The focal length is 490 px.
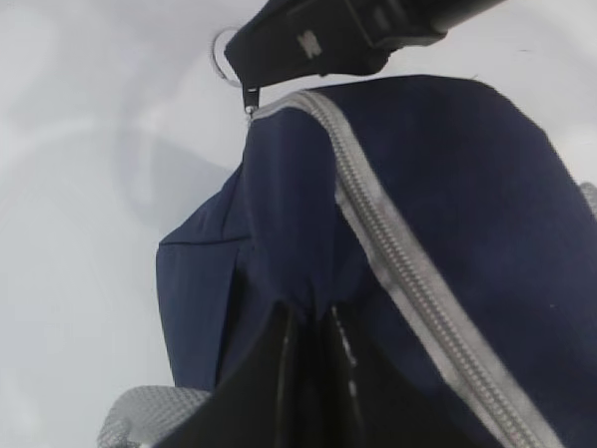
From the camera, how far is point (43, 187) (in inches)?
15.15

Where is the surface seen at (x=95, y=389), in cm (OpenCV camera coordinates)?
(-14.3, 11.6, 35.3)

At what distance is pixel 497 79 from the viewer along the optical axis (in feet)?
1.405

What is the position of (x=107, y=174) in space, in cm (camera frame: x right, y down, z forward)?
(-15.1, -4.0, 39.0)

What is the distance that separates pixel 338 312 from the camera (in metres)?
0.107

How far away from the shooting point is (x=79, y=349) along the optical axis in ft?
1.179

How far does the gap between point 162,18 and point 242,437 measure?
0.432 metres

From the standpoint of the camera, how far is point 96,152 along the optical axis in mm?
394

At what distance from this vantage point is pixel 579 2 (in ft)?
1.476

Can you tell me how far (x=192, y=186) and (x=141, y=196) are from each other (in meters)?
0.040

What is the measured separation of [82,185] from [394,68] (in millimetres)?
278

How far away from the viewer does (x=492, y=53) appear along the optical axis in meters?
0.435

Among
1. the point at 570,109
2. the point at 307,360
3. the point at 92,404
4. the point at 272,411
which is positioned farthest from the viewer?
the point at 570,109

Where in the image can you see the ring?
(224, 58)

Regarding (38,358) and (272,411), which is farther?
(38,358)

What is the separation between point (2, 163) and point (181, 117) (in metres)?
0.141

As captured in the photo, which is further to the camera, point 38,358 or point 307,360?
point 38,358

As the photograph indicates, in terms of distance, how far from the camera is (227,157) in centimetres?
39.9
